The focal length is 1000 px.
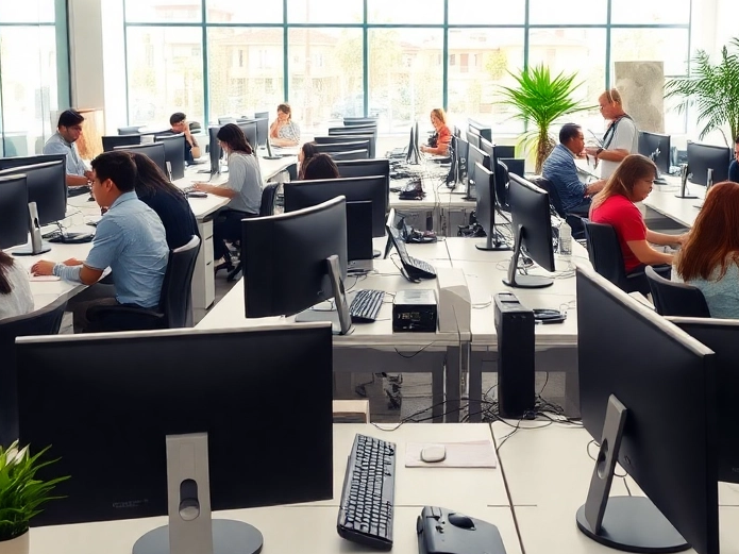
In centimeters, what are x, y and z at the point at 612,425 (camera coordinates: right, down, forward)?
(51, 31, 209)

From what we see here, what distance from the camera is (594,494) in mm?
2195

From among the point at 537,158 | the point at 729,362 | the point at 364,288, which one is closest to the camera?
the point at 729,362

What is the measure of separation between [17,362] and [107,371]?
165 mm

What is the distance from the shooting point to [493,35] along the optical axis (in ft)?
45.0

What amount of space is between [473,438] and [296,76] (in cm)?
1176

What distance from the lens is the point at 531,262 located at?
5235 millimetres

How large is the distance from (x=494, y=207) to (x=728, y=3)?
8363 mm

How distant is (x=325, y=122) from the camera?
46.6ft

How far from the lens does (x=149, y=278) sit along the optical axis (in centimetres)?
472

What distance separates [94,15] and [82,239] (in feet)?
24.5

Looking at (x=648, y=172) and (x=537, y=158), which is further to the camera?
(x=537, y=158)

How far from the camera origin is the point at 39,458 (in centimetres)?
202

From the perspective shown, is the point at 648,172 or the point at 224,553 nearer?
the point at 224,553

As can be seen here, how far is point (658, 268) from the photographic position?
5.20 metres

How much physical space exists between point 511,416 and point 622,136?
6.38 meters

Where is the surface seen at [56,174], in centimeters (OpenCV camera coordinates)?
(-184, -61, 602)

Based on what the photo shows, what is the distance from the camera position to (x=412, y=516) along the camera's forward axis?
2.31 meters

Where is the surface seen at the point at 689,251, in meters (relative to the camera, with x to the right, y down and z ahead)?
(1.13, -0.09, 3.47)

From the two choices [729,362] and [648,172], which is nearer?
[729,362]

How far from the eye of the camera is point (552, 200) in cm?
742

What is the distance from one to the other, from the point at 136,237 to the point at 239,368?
274cm

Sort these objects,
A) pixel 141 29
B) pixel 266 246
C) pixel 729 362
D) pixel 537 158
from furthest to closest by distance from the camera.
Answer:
pixel 141 29
pixel 537 158
pixel 266 246
pixel 729 362
